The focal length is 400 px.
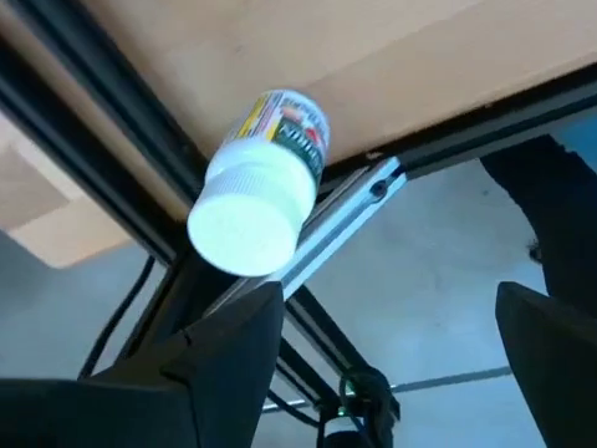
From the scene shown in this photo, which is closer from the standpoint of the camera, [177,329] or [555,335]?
[555,335]

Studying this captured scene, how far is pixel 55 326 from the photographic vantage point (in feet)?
6.22

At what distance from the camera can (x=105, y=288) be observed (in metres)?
1.66

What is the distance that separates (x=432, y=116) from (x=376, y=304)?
1.40 meters

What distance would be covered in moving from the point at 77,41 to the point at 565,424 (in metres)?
0.24

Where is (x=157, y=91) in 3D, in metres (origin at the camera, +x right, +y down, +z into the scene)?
(-0.077, -0.073, 0.231)

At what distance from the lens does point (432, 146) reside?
0.730 feet

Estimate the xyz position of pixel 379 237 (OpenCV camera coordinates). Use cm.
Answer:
(27.3, 4.3, 132.5)

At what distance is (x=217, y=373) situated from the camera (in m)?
0.07

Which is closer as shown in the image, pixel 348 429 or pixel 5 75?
pixel 5 75

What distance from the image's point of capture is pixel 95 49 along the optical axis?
0.21m

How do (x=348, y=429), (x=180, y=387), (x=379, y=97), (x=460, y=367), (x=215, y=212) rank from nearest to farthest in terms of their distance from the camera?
(x=180, y=387), (x=215, y=212), (x=379, y=97), (x=348, y=429), (x=460, y=367)

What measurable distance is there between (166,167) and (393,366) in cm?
179.3

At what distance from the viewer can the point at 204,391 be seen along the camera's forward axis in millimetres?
65

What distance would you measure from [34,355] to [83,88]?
2339 mm

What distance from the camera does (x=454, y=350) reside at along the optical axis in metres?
1.67

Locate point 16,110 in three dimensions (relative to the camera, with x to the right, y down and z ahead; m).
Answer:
(-0.150, -0.061, 0.231)

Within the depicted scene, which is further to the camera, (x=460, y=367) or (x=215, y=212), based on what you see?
(x=460, y=367)

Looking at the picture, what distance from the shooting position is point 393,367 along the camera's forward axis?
1.82 meters

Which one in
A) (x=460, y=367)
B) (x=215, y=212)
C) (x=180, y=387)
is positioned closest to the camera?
(x=180, y=387)

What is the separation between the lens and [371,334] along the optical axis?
5.503 feet

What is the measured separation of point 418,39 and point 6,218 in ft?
1.03

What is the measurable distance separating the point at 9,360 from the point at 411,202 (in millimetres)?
2177
